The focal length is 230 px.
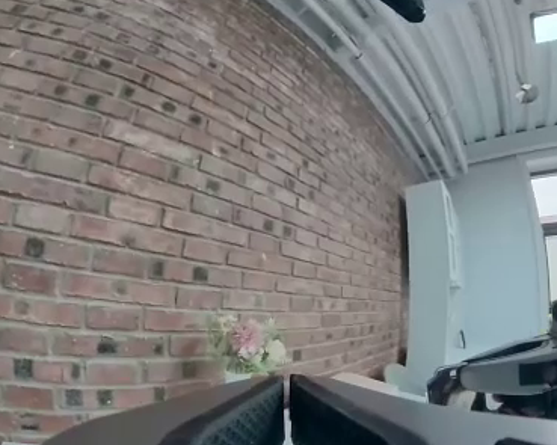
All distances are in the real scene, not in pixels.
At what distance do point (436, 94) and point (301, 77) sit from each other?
114.0cm

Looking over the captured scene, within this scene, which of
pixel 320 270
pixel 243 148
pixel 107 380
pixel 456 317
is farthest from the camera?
pixel 456 317

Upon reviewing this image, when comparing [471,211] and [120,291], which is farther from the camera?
[471,211]

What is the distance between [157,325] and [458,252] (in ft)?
7.012

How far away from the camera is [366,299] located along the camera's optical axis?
1068 millimetres

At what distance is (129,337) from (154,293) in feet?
0.375

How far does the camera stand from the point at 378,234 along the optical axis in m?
1.281

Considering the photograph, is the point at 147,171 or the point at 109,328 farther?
the point at 147,171

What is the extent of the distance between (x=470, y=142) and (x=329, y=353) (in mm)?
3096

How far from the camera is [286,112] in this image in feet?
3.031

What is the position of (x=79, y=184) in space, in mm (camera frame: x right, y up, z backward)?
(-429, 98, -415)

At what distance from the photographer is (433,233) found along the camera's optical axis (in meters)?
1.337

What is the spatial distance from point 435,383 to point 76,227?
64.6 cm

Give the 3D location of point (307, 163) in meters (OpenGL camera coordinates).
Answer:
(0.117, 0.245, -0.945)

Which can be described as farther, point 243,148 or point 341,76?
point 341,76

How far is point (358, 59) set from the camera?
4.394ft

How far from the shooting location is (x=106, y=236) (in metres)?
0.433

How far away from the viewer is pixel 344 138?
1219 mm

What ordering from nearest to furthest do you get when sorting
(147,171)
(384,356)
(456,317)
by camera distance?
(147,171)
(384,356)
(456,317)

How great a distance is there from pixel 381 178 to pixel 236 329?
1409mm

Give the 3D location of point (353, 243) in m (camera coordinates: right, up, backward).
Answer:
(0.366, -0.096, -1.072)

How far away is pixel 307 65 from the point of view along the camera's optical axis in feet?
3.711

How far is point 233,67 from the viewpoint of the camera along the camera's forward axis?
30.74 inches
